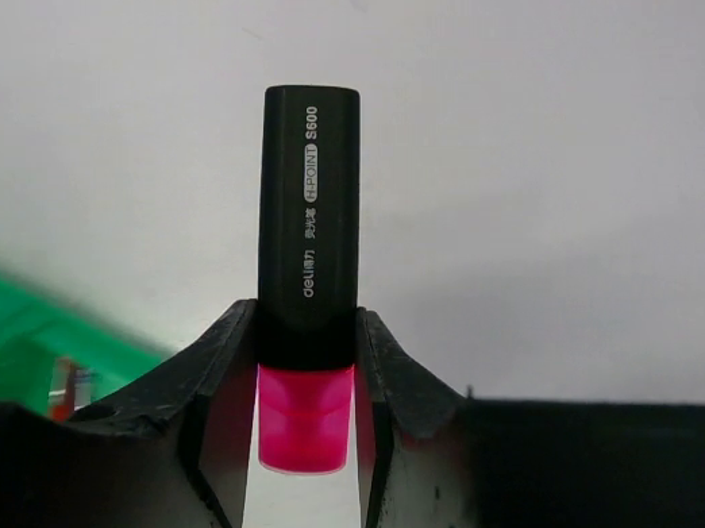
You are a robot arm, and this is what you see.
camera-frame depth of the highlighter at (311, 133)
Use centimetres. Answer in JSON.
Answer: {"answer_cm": 13.4}
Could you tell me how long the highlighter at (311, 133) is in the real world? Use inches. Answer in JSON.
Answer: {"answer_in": 3.9}
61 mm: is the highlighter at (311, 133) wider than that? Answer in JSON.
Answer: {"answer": false}
